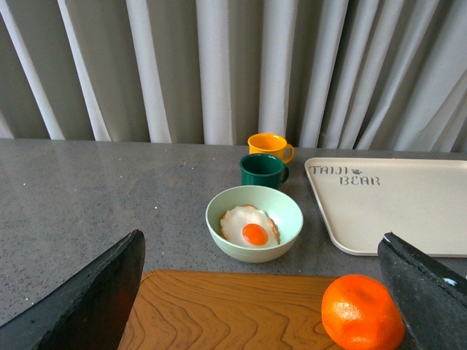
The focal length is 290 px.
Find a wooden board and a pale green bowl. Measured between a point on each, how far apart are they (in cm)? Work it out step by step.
Wooden board: pixel (184, 309), depth: about 32.0 cm
Pale green bowl: pixel (281, 208), depth: about 43.4 cm
Difference across the image: about 16.1 cm
Depth difference = 43.4 - 32.0 = 11.4 cm
Total distance = sqrt(difference across the image^2 + depth difference^2) = sqrt(16.1^2 + 11.4^2) = 19.7 cm
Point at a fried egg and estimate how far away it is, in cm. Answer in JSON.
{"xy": [246, 226], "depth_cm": 41.0}
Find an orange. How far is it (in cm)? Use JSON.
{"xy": [360, 315], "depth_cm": 25.9}
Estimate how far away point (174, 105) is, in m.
0.657
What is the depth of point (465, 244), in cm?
42.5
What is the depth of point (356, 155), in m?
0.667
